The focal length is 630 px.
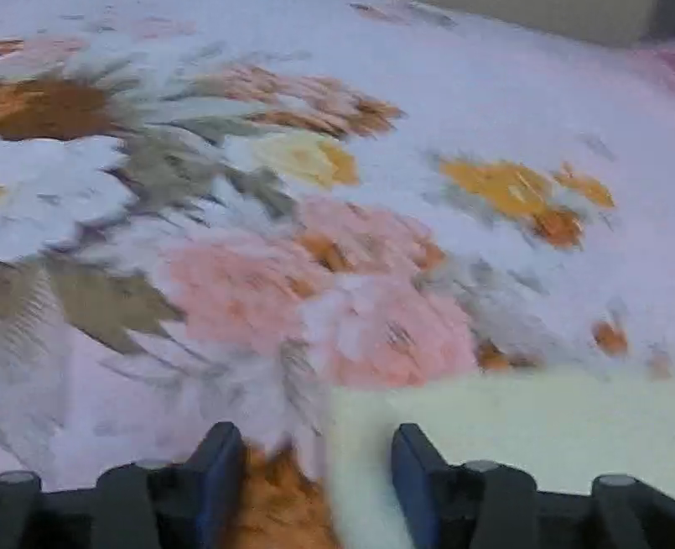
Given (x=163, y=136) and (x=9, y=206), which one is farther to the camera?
(x=163, y=136)

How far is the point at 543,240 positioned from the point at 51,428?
0.21 m

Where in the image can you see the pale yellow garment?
(625, 464)

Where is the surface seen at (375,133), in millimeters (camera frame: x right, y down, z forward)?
(20, -74, 321)

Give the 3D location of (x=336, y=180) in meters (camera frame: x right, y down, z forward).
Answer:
(0.000, -0.040, 0.266)

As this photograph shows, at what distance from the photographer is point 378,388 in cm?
16.6

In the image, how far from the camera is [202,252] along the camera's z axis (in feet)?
0.67

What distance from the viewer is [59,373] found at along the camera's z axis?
0.15m

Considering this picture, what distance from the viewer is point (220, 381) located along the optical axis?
6.24 inches

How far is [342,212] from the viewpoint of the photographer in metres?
0.24

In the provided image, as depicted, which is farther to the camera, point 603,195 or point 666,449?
point 603,195

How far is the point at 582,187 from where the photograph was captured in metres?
0.32

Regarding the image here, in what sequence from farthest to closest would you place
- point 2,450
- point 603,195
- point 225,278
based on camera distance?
point 603,195 → point 225,278 → point 2,450

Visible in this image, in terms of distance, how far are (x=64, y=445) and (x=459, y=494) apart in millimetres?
90

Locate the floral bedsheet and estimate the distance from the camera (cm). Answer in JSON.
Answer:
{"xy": [13, 227], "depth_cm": 20.0}

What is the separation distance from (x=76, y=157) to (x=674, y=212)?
0.31m

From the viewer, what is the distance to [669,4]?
131.4 centimetres

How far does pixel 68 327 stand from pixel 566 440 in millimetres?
142

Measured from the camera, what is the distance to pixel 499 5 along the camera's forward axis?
4.619 ft
